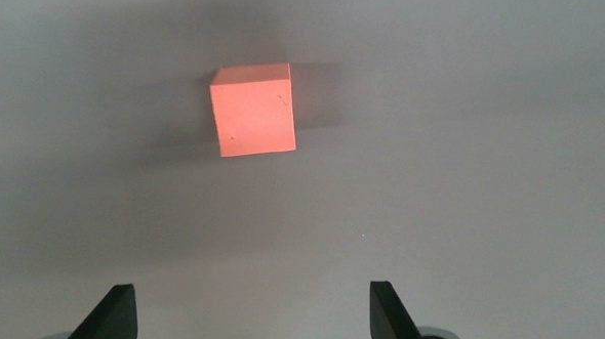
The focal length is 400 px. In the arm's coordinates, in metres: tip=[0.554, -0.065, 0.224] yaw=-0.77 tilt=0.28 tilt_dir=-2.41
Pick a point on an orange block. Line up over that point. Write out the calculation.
Orange block: pixel (250, 94)
Going straight down, the gripper lands at: (268, 134)
Gap right in the picture ≈ -0.014 m
Gap up in the picture ≈ 0.033 m
Picture right, in the arm's axes = (cos(yaw), sin(yaw)) = (cos(-0.77), sin(-0.77)) = (0.718, -0.696)
Picture up, in the arm's axes = (-sin(yaw), cos(yaw)) = (0.696, 0.718)
Move = gap right * picture right + gap up * picture up = -0.014 * (0.718, -0.696) + 0.033 * (0.696, 0.718) = (0.013, 0.033) m
New position = tip + move = (0.554, -0.065) + (0.013, 0.033) = (0.567, -0.032) m
Distance to move = sqrt(0.013^2 + 0.033^2) = 0.035 m
Already lined up (within 0.02 m)? 0.035 >= 0.02, so no
